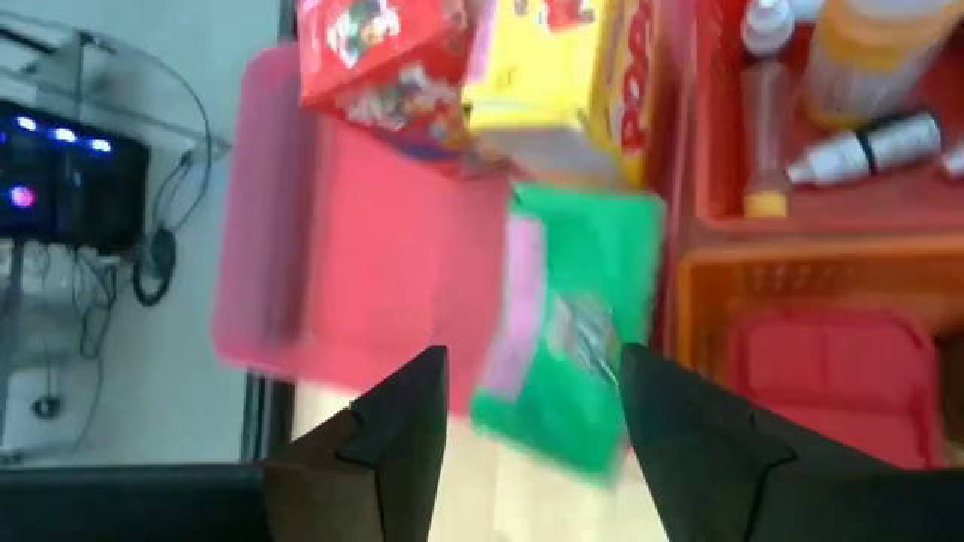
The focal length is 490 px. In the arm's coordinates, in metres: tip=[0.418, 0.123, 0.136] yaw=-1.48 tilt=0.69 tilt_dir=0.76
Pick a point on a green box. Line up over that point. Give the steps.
Green box: at (579, 339)
Going straight down, the gripper lands at: (557, 361)
Gap right in the picture ≈ 0.006 m
Gap up in the picture ≈ 0.006 m
Picture right, in the arm's axes = (cos(yaw), sin(yaw)) = (cos(-1.48), sin(-1.48)) = (0.091, -0.996)
Picture up, in the arm's axes = (-sin(yaw), cos(yaw)) = (0.996, 0.091)
Move = gap right × picture right + gap up × picture up = 0.006 × (0.091, -0.996) + 0.006 × (0.996, 0.091) = (0.007, -0.005) m
New position = tip + move = (0.418, 0.123) + (0.007, -0.005) = (0.425, 0.118) m
Length of the move = √(0.007² + (-0.005)²) = 0.009 m
Lined up already (within 0.02 m)? 0.009 < 0.02, so yes
